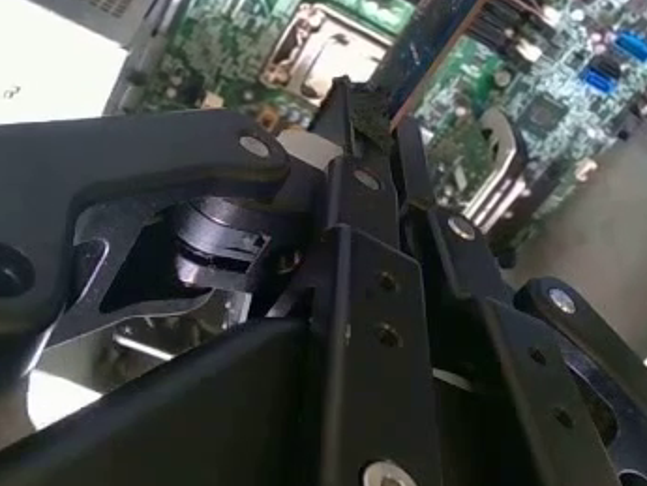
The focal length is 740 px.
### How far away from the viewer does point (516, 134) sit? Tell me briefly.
From where the picture was taken, point (516, 134) is about 35.4 centimeters away.

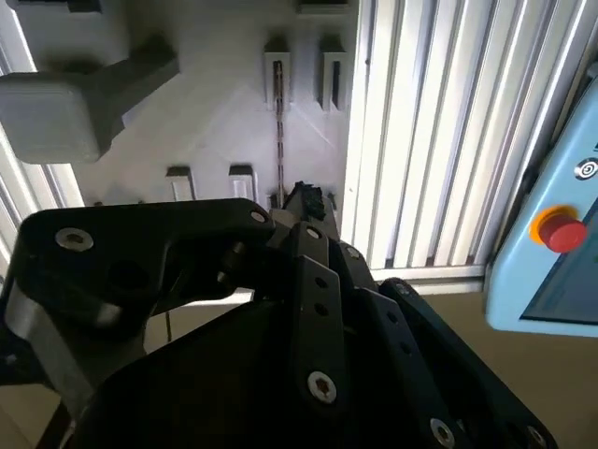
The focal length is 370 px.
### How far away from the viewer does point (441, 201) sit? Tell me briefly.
From where the picture was taken, point (441, 201) is about 32.2 centimeters away.

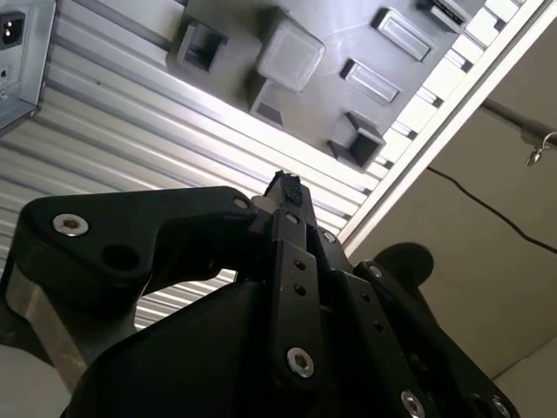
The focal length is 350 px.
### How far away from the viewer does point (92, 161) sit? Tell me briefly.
From where the picture was taken, point (92, 161) is about 35.0 centimeters away.

